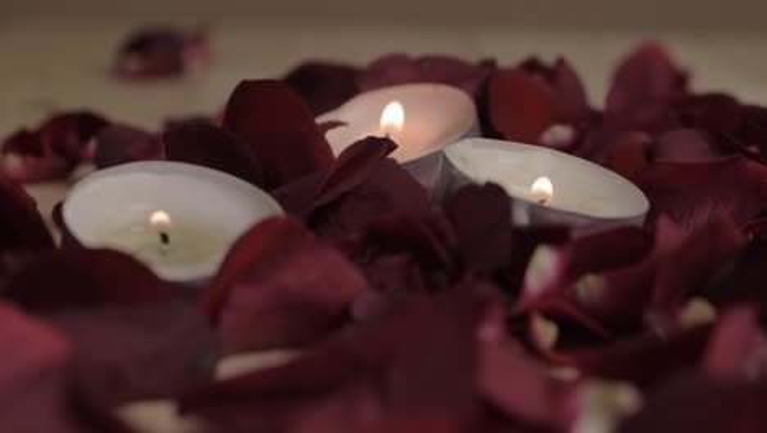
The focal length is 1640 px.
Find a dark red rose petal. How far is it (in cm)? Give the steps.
Pixel: (136, 350)
Edge pixels: (72, 351), (218, 351)
Span in pixels = 218 - 72 = 146 px
Actual span ≈ 2.3 cm
Depth = focal length * actual span / span in pixels = 1640 * 2.3 / 146 = 25.8 cm
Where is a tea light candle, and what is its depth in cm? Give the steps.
Pixel: (166, 215)
Edge pixels: (63, 209), (279, 214)
Span in pixels = sqrt((279 - 63)^2 + (214 - 209)^2) = 216 px
Actual span ≈ 3.8 cm
Depth = focal length * actual span / span in pixels = 1640 * 3.8 / 216 = 28.9 cm
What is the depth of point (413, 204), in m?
0.293
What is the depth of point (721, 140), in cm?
33.8
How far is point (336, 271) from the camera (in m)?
0.272
